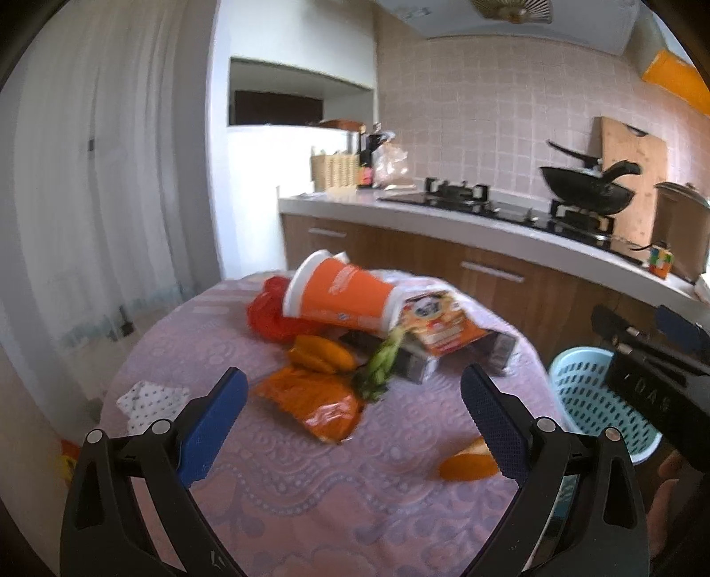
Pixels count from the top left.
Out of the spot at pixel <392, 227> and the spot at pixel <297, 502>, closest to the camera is the spot at pixel <297, 502>.
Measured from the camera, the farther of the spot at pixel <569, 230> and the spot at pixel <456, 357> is the spot at pixel <569, 230>.
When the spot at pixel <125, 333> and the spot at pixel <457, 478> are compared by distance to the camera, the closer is the spot at pixel <457, 478>.
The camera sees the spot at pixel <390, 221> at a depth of 633 mm.
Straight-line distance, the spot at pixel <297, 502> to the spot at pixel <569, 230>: 754 mm.
